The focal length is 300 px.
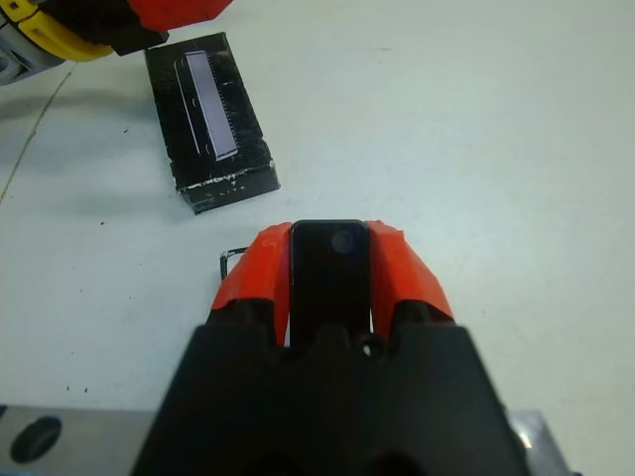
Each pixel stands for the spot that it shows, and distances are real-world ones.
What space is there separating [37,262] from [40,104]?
12.6 cm

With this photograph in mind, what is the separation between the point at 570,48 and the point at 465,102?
125 mm

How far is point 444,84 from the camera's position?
22.5cm

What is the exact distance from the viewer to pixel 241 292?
7.6cm

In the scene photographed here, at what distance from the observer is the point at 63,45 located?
140mm

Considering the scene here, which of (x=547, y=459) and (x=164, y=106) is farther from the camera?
(x=164, y=106)

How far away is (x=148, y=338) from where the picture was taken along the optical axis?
6.14 inches

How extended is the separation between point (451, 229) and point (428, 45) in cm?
16.4

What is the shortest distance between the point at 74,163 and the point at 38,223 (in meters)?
0.045

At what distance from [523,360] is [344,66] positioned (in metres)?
0.232

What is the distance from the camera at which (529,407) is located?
5.96 inches

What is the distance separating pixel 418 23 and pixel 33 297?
1.105ft

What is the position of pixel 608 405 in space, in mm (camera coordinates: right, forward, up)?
(150, 153, -79)

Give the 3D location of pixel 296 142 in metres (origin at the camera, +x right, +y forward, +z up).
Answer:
(-0.021, 0.202, 0.078)

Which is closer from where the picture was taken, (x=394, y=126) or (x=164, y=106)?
(x=164, y=106)

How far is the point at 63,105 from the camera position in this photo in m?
0.206

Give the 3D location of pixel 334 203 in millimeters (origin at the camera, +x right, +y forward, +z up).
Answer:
(5, 187, 34)

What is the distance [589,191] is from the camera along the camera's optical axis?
0.197m

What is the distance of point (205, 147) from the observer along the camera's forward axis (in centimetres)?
16.7

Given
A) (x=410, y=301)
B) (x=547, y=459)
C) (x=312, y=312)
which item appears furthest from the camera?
(x=547, y=459)

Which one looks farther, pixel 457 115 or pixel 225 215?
pixel 457 115

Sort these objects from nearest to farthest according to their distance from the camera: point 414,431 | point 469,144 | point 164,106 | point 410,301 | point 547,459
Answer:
point 414,431 → point 410,301 → point 547,459 → point 164,106 → point 469,144

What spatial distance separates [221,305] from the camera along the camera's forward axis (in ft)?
0.247
